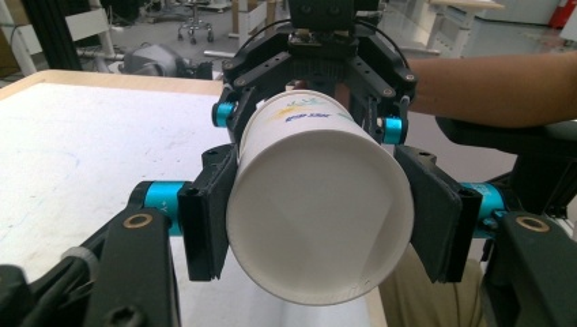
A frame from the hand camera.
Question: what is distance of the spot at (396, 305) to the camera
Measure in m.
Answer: 0.323

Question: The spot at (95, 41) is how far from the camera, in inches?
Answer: 94.9

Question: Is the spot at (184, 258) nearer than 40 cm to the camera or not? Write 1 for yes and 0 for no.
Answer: 1

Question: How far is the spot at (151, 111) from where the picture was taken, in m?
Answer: 0.446

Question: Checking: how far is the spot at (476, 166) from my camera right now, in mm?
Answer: 1500

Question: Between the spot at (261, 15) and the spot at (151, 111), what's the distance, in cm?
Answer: 286.2

